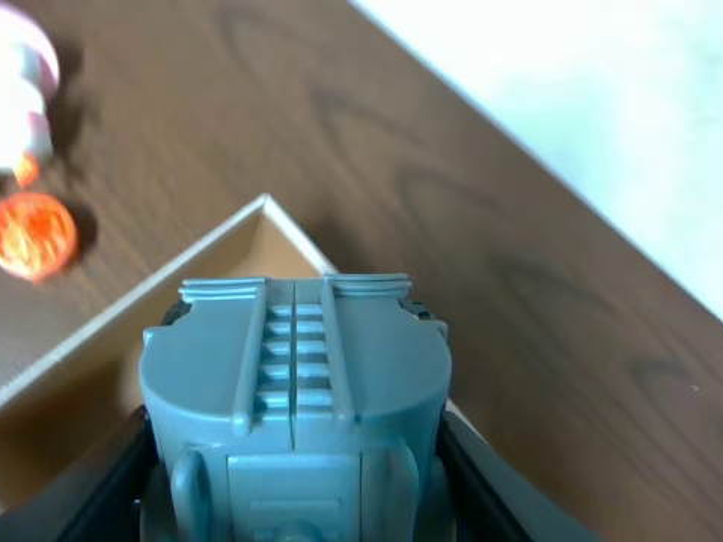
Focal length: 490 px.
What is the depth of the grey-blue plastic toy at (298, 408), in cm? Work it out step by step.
True size ~ 4.3 cm
Endpoints: (146, 408), (442, 408)
Apparent size = 442 - 146 = 296 px
Distance from the camera = focal length * true size / apparent size = 490 * 4.3 / 296 = 7.1 cm
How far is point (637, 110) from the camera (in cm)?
33.8
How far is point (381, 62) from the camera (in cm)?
42.1
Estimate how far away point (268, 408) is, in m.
0.068
